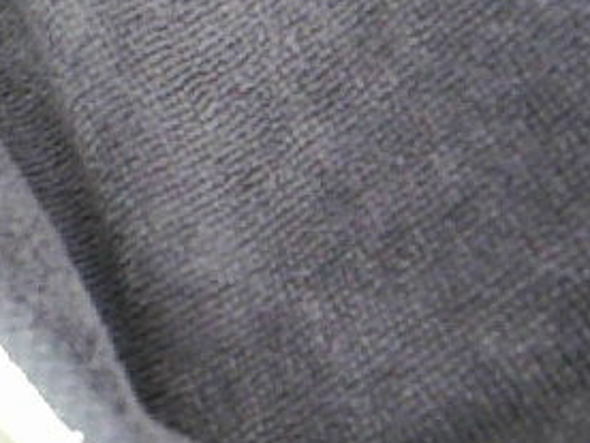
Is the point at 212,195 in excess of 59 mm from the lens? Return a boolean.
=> true
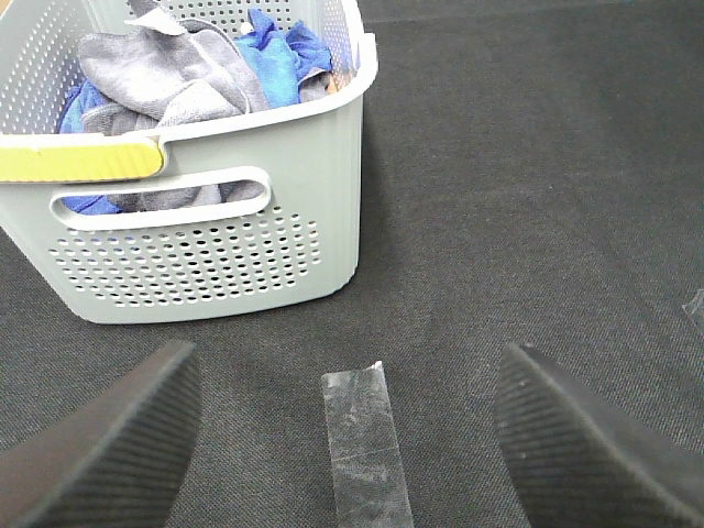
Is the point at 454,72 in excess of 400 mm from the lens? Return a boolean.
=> true
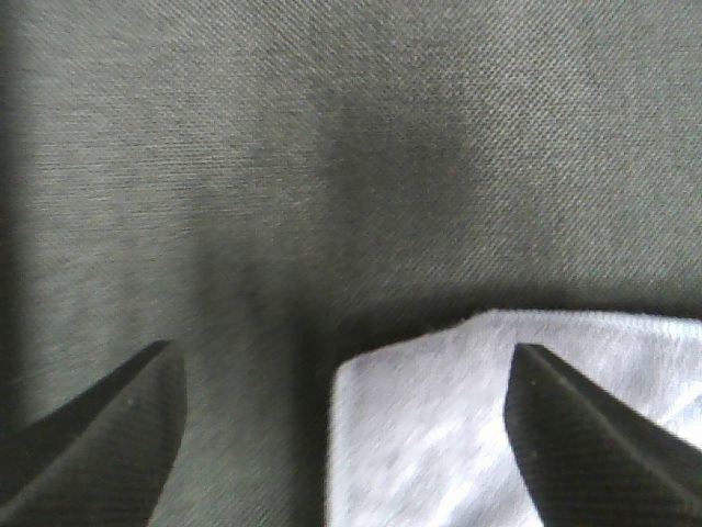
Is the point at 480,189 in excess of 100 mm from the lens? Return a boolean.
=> true
